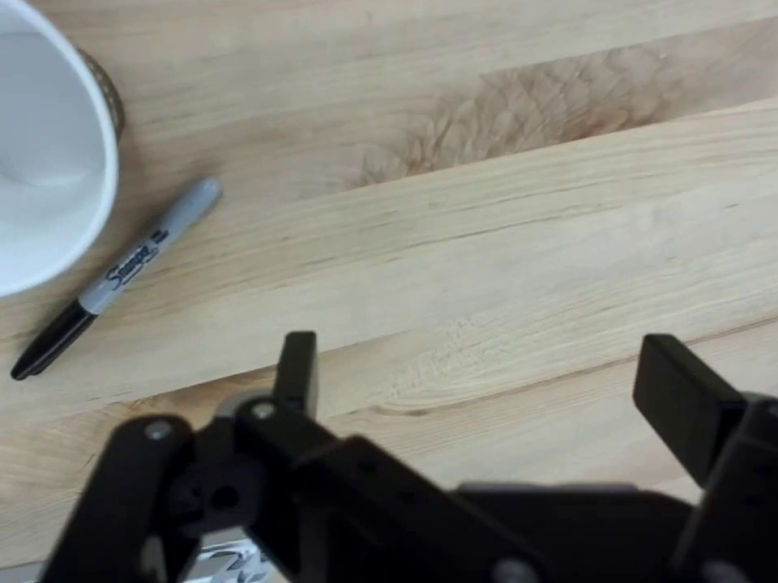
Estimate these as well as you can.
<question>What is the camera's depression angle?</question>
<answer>65°</answer>
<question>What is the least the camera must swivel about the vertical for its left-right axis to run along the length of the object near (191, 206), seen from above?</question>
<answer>40°</answer>
